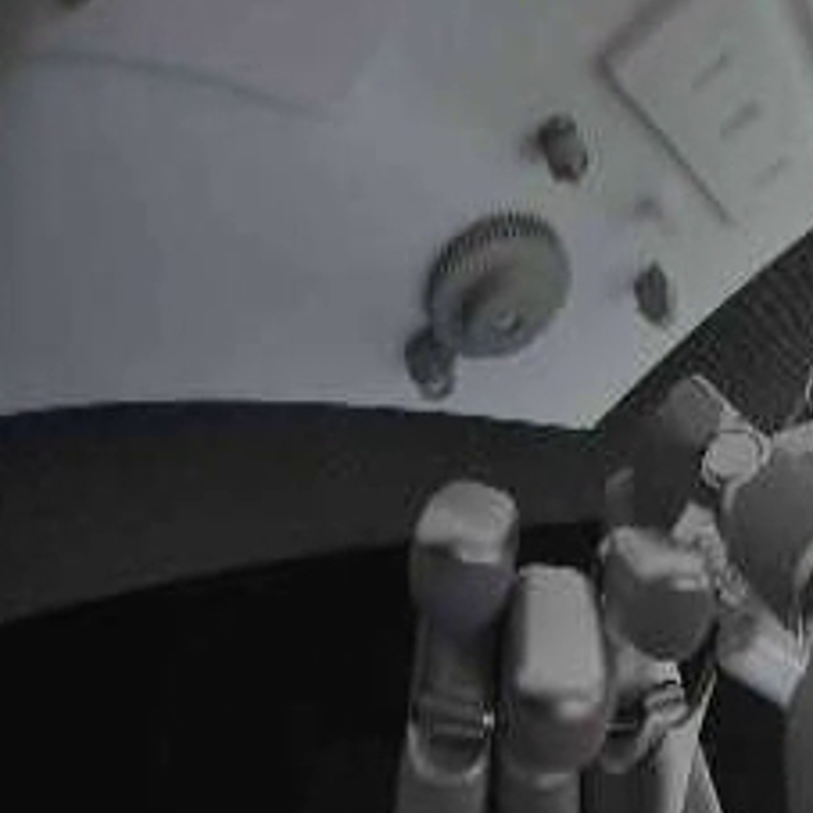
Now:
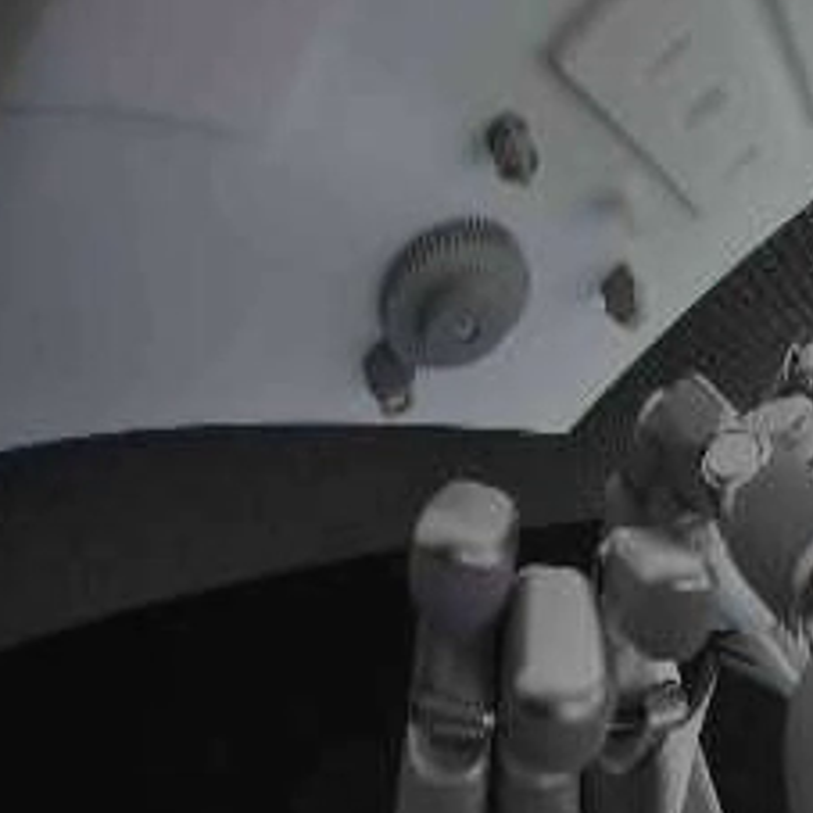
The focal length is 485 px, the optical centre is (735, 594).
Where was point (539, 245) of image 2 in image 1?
[579, 243]
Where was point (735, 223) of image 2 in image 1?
[762, 231]
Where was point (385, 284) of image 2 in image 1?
[432, 275]
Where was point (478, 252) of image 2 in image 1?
[523, 247]
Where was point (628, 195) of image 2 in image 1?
[665, 199]
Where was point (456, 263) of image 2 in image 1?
[502, 257]
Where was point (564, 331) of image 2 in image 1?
[598, 327]
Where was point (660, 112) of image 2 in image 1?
[701, 124]
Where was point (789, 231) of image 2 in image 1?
[811, 239]
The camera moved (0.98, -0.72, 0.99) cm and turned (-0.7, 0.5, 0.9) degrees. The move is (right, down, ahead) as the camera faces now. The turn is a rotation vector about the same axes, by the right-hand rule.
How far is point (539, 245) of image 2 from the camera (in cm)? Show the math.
Match in image 1: (579, 243)
Lens distortion: too large to triangulate
Estimated depth ≈ 17.1 cm
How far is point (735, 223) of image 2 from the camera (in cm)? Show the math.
Match in image 1: (762, 231)
Lens distortion: too large to triangulate
Estimated depth ≈ 22.7 cm
